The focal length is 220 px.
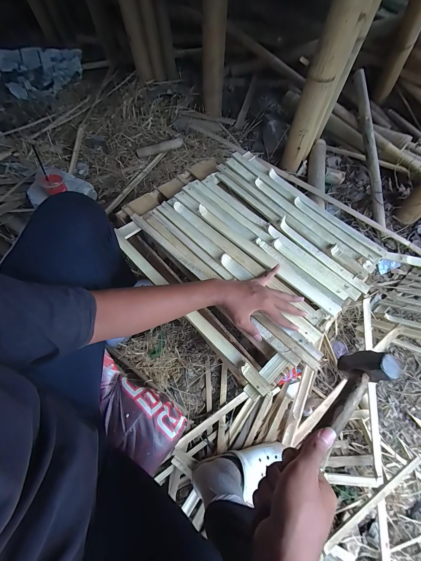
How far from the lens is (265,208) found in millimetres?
606

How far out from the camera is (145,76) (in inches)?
52.33

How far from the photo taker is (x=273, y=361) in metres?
0.442

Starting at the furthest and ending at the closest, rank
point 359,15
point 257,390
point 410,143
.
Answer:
point 410,143 → point 359,15 → point 257,390

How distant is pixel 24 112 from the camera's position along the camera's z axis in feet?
3.977

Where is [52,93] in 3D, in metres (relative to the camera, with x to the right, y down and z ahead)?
(-0.871, -1.030, 1.229)

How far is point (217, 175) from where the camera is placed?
0.652 m

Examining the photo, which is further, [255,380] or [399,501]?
[399,501]

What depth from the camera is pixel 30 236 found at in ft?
1.299

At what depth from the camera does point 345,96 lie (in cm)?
129.9

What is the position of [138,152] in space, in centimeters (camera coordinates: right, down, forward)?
(-34.6, -62.1, 107.9)

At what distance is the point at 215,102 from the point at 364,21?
24.83 inches

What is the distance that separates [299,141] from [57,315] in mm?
1064

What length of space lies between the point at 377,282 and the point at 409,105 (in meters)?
1.044

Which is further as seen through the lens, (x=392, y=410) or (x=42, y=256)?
(x=392, y=410)

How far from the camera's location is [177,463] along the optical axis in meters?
0.636

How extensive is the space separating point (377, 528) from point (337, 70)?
140.9 centimetres

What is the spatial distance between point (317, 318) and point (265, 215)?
293 mm

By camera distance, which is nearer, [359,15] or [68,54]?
[359,15]

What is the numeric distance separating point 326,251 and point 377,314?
1.517 ft

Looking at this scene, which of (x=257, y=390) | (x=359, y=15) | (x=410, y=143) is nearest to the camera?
(x=257, y=390)

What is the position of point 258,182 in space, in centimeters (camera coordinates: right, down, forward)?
(13.4, -27.6, 63.0)

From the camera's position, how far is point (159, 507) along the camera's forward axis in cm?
36.5
